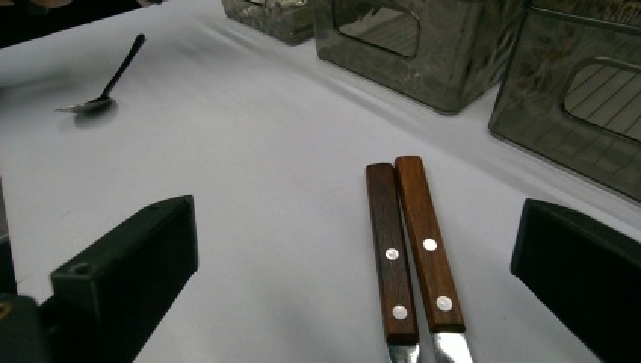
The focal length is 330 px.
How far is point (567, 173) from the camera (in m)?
0.179
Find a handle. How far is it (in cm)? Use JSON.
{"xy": [395, 283], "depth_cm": 13.7}
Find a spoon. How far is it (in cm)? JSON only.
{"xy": [103, 102], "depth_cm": 28.0}
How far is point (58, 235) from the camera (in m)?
0.191
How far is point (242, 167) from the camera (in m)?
0.214
